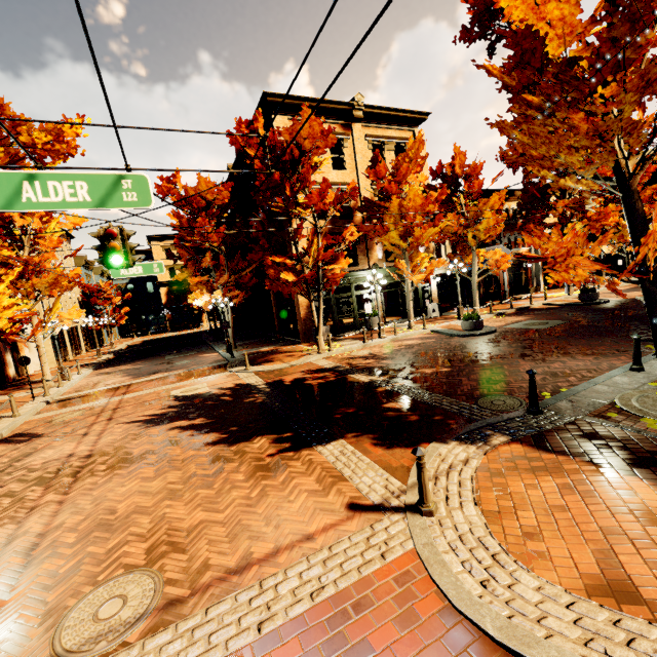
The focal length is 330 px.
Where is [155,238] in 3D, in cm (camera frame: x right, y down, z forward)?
(-2657, -1380, 5047)

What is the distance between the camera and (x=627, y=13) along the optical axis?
471 cm

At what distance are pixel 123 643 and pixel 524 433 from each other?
20.3 feet

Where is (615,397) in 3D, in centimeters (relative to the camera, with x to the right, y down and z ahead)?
(575, 139, 658)

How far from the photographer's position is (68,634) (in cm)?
335

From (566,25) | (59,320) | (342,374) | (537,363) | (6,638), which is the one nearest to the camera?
(6,638)

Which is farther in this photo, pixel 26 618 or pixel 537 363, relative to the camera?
pixel 537 363

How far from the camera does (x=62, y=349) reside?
29.3 metres

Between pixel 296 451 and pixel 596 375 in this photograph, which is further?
pixel 596 375

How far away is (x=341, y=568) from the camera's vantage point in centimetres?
368

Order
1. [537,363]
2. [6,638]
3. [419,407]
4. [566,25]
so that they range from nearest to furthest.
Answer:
1. [6,638]
2. [566,25]
3. [419,407]
4. [537,363]

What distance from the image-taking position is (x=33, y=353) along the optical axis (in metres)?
25.9

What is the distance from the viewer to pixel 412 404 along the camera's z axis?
8.12 metres

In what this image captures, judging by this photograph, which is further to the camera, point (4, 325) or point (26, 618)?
point (4, 325)

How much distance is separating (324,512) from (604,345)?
444 inches

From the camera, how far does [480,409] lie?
731 centimetres

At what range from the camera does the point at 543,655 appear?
2.53 metres

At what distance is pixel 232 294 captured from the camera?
63.2 ft

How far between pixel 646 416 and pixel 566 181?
465 cm

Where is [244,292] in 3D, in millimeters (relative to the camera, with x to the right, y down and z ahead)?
(-5551, -2418, 21797)

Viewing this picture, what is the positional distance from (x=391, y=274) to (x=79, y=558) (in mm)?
18749

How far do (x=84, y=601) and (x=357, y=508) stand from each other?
3.36 m

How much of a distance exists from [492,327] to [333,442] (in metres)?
12.4
